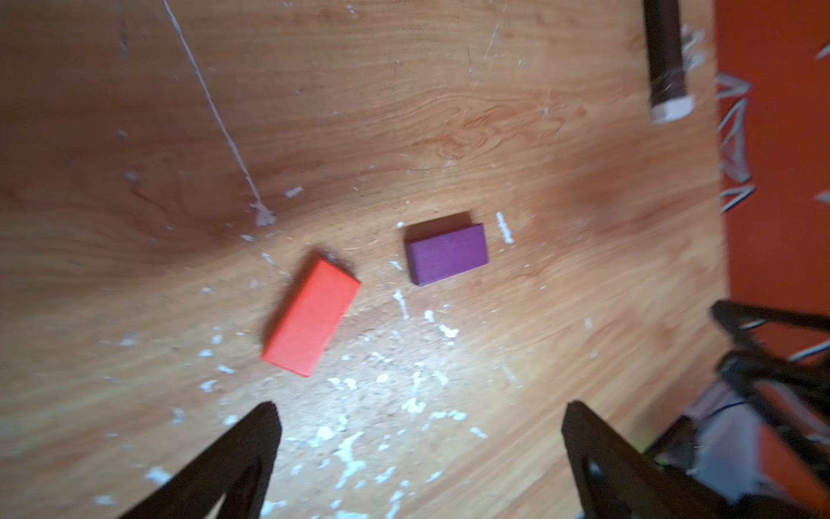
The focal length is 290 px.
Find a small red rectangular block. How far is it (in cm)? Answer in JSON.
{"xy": [307, 328], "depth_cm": 16.8}
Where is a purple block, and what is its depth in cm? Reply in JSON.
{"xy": [448, 254], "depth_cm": 19.9}
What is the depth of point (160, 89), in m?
0.142
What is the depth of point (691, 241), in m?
0.361
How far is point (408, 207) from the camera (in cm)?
20.0
